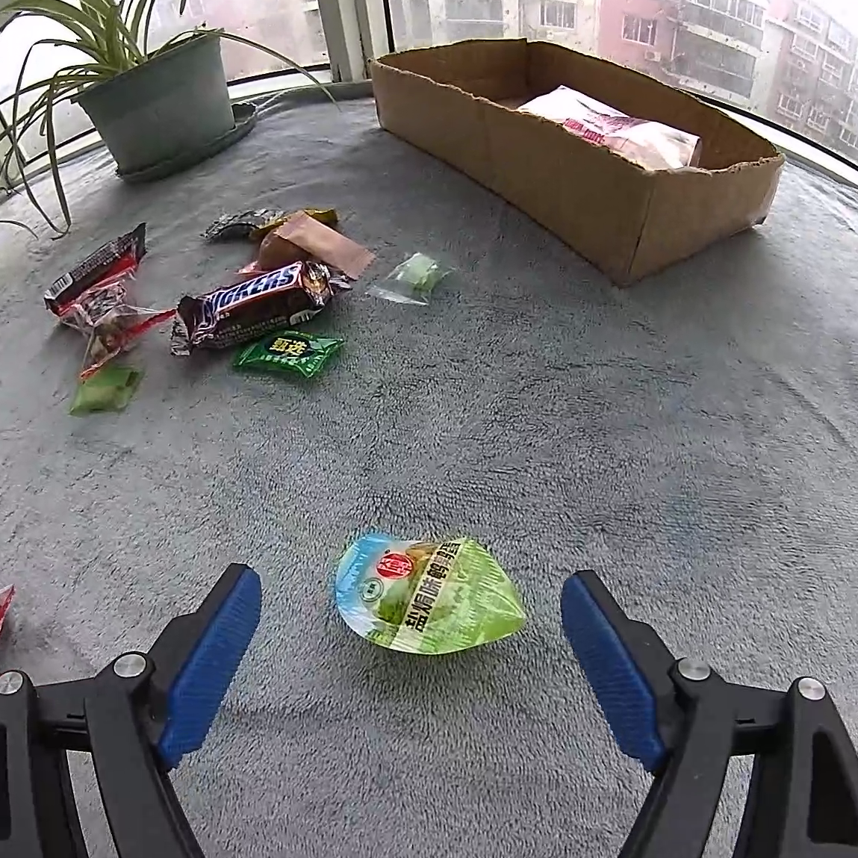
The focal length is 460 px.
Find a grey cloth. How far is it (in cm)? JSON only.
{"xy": [763, 436], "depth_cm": 14.5}
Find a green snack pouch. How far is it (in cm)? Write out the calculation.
Location: (406, 594)
Endpoints: (334, 589), (519, 600)
Size in the image = sqrt((519 - 334)**2 + (600 - 589)**2) = 185 px
Real size ~ 4.9 cm
Depth = focal length * real size / size in the image = 460 * 4.9 / 185 = 12.2 cm
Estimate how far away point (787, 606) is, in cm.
11.3
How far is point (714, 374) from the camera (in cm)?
16.1
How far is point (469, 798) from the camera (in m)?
0.101
